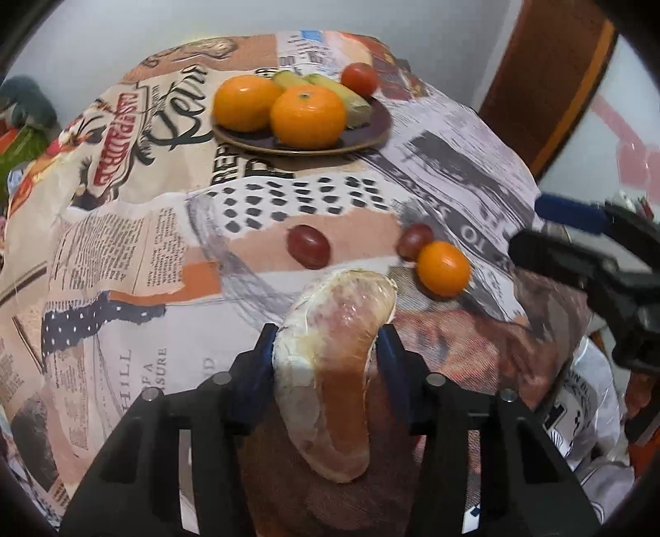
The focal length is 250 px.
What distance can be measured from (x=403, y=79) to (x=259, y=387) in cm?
51.3

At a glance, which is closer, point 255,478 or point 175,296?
point 255,478

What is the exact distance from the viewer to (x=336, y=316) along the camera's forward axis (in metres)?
0.11

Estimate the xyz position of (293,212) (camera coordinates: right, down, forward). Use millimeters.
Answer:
(-25, -36, 168)

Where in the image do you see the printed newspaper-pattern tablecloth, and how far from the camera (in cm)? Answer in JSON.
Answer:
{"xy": [123, 255], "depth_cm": 13.1}

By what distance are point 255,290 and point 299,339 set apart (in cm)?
5.0

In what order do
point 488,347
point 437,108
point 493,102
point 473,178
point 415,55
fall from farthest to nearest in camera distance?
point 493,102, point 415,55, point 437,108, point 473,178, point 488,347

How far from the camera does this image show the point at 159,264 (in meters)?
0.14

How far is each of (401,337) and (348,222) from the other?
0.08 meters

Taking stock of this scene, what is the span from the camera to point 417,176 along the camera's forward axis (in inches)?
8.66

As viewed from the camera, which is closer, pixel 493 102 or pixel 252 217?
pixel 252 217

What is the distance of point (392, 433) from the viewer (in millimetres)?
92

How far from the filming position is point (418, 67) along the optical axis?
49.92 inches

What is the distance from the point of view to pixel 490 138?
310mm

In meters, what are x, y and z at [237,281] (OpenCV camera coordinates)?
(-0.053, 0.009, 0.137)

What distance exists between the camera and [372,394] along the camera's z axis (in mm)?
100

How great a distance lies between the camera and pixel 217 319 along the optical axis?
0.12 metres

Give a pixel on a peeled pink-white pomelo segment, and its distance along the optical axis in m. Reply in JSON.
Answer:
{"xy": [330, 371], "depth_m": 0.093}

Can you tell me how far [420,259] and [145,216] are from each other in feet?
0.65
